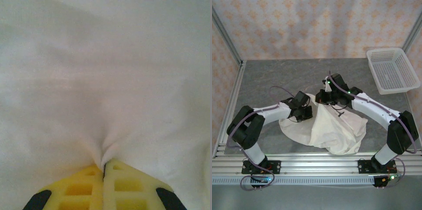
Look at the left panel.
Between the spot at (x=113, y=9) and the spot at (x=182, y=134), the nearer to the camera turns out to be the spot at (x=113, y=9).
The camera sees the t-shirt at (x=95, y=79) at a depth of 0.098 m.
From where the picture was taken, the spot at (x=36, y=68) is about 0.084 m away.
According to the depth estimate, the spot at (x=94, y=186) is 0.067 m from the camera.
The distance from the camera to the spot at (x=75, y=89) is 0.094 m.
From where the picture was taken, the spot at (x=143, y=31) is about 0.106 m away.
